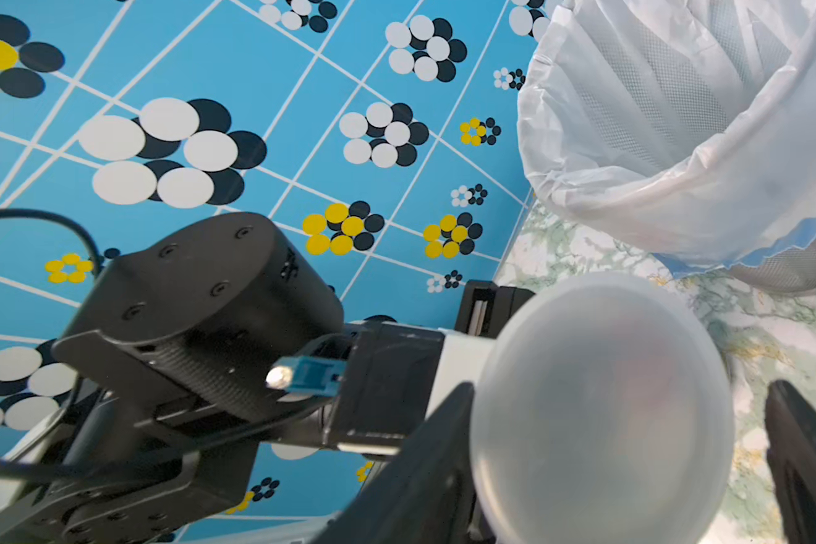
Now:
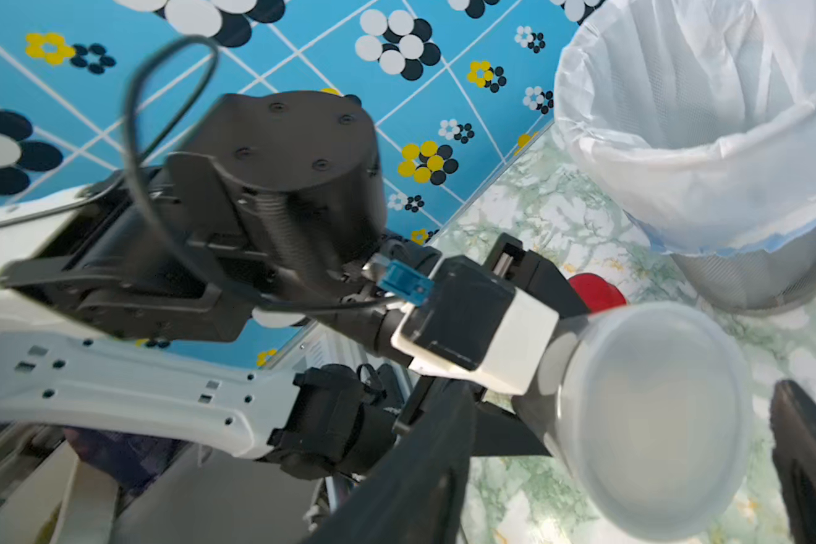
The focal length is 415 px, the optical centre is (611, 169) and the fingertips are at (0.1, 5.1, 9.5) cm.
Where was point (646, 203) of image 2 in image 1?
[648, 237]
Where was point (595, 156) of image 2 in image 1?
[571, 209]
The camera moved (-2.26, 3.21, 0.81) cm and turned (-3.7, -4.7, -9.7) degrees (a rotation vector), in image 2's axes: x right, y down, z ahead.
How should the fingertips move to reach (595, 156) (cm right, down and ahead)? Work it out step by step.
Match in image 1: (571, 209)
Lens distortion: small, but non-square pixels can throw off triangulation
Depth by eye ≈ 25.3 cm
Right of the camera = (x - centre x) * depth / focal length = (595 - 611) * 25.3 / 415 = -1.0 cm
Down from the camera = (y - centre y) * depth / focal length = (156 - 169) * 25.3 / 415 = -0.8 cm
Offset = (right, down, depth) - fingertips = (-1.0, -0.8, 25.3) - (0.1, 5.1, 9.5) = (-1.1, -5.9, 15.8) cm
Between the fingers? no
